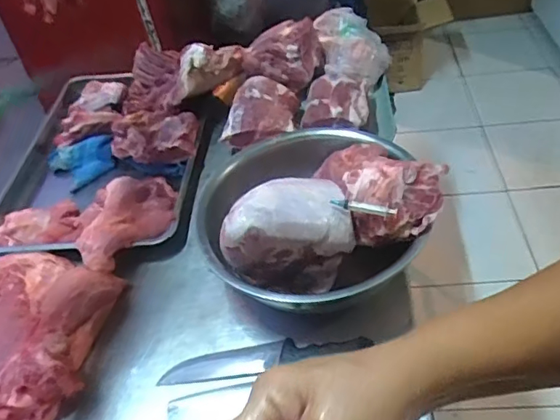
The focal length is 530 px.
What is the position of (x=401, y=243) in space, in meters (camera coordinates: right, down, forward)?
(0.177, 0.048, 0.768)

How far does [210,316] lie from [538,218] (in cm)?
136.3

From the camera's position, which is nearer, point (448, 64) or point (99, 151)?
point (99, 151)

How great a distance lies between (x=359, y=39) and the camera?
1243 mm

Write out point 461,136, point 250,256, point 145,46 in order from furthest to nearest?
point 461,136, point 145,46, point 250,256

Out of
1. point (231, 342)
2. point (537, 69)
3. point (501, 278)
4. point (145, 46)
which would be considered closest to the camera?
point (231, 342)

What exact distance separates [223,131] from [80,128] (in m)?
0.325

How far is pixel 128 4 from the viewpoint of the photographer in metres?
1.190

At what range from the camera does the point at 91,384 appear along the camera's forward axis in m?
0.809

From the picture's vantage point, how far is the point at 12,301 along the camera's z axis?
842 millimetres

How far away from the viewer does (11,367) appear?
74.4 cm

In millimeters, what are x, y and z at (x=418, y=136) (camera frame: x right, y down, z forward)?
(554, -296, 2114)

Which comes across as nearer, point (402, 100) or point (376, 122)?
point (376, 122)

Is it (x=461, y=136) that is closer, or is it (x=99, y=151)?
(x=99, y=151)

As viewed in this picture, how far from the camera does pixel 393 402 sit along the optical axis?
10.76 inches

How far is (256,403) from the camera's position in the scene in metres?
0.286

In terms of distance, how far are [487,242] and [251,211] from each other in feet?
3.946

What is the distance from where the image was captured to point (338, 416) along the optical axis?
0.266m

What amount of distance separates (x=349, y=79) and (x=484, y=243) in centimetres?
84.0

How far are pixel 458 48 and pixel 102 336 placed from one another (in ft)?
7.279

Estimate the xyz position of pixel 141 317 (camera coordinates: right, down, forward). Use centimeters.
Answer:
(-22.6, 17.6, 88.1)

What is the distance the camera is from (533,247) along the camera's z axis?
67.59 inches

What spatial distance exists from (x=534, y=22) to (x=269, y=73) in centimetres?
189.5
